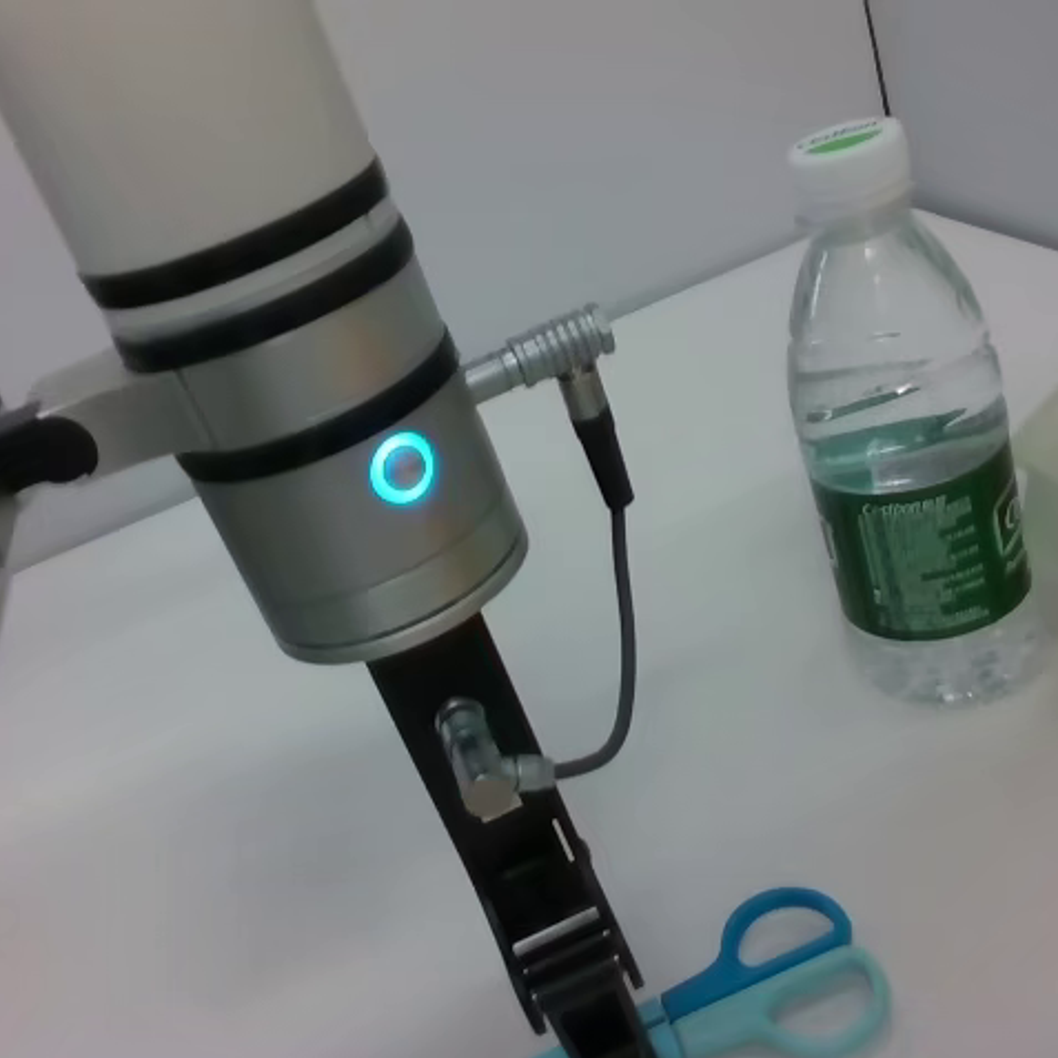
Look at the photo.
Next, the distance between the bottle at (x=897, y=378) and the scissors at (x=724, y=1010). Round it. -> ~18 cm
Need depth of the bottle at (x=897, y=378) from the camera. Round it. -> ~38 cm
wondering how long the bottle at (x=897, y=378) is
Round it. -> ~18 cm
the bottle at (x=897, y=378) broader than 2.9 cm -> Yes
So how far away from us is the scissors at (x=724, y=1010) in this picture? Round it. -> ~35 cm
